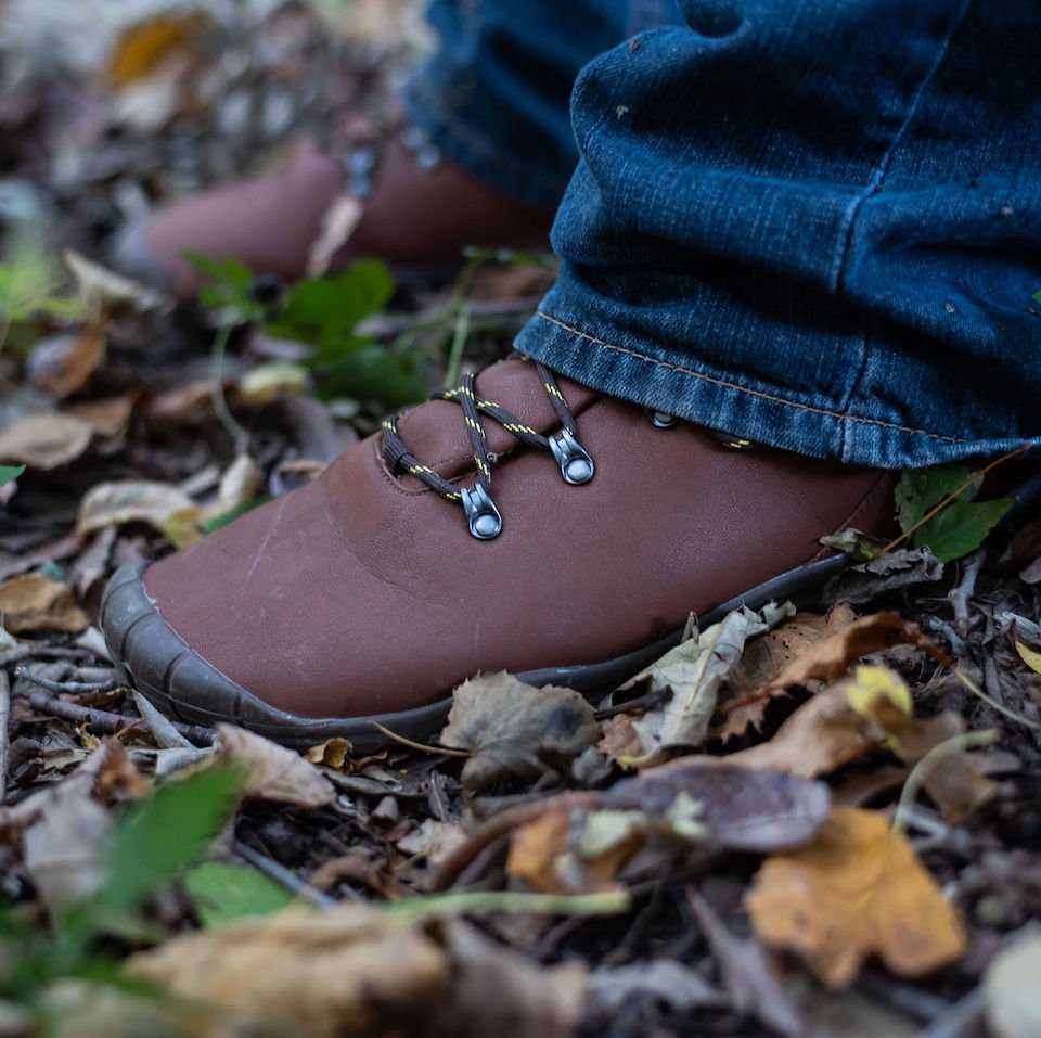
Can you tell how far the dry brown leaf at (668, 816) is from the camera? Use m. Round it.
0.44 metres

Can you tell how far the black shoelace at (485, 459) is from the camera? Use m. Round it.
0.54 metres

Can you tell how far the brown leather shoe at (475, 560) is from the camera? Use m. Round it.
0.54 metres

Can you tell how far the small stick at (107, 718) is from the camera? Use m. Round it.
0.56 metres

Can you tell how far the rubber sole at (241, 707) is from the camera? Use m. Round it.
0.54 metres

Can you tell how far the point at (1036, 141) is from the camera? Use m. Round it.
0.52 metres

